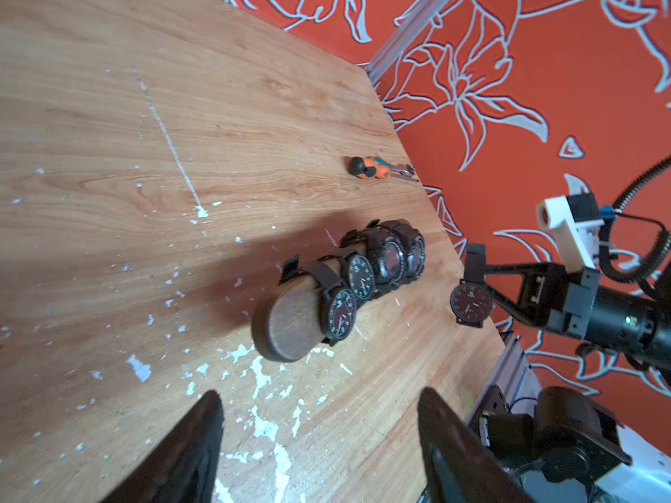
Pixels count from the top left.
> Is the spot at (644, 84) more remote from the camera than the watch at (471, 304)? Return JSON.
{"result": true}
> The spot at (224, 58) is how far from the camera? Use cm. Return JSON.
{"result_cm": 38.9}
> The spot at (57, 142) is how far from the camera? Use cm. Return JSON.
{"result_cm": 21.3}
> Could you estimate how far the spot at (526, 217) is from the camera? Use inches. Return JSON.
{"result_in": 25.6}
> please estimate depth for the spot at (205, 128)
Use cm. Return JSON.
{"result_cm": 31.9}
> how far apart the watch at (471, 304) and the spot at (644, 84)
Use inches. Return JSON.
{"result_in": 21.2}
